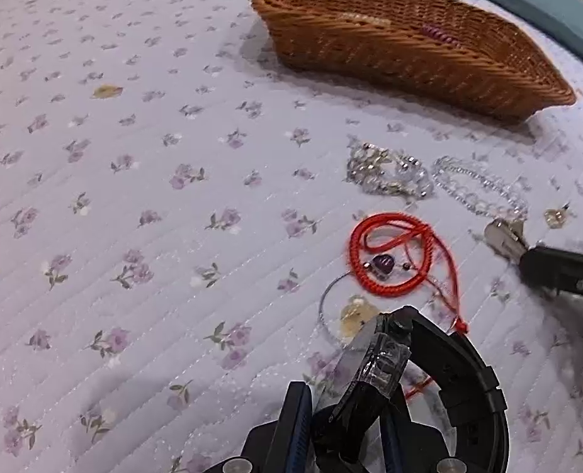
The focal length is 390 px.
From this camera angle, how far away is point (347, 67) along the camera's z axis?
0.30 m

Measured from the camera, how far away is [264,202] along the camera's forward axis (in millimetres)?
194

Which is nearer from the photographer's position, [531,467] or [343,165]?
[531,467]

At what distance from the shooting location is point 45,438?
106 millimetres

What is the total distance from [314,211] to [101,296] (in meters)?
0.11

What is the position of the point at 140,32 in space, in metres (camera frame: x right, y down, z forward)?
(-0.146, -0.193, 0.310)

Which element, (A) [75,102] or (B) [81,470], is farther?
(A) [75,102]

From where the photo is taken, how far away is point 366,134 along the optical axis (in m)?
0.25

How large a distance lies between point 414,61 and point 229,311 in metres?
0.24

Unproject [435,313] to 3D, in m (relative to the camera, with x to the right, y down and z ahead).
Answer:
(0.065, 0.034, 0.166)

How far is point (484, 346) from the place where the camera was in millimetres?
156

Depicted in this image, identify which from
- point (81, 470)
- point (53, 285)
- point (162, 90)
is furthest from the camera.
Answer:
point (162, 90)

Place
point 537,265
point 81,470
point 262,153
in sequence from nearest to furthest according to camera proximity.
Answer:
point 81,470 → point 537,265 → point 262,153

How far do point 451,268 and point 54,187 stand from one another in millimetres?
211

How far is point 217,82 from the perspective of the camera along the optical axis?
0.26 meters

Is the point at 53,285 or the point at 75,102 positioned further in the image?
the point at 75,102

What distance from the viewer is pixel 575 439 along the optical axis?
0.419 ft

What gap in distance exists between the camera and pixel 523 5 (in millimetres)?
619

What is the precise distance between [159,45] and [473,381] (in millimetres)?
331

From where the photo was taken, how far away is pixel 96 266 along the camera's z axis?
0.507 feet

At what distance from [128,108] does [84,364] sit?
0.17 meters

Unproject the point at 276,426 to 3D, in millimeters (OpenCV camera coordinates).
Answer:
(-5, 48, 90)

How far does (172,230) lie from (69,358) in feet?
0.24
